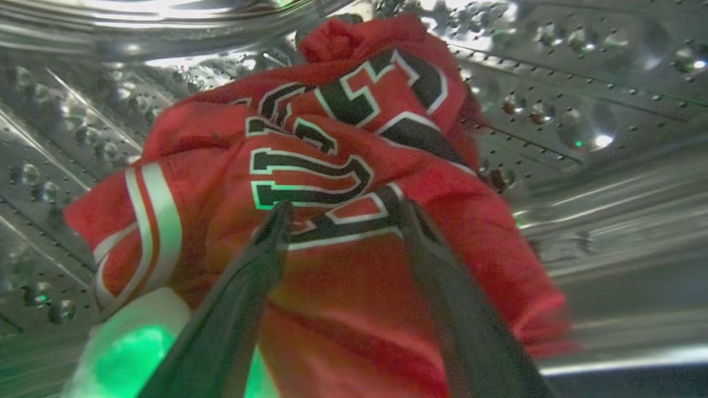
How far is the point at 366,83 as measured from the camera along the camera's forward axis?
0.139 meters

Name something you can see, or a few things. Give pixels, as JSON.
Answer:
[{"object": "clothes", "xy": [343, 166]}]

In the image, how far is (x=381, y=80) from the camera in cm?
13.9

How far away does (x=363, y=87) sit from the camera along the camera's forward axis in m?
0.139
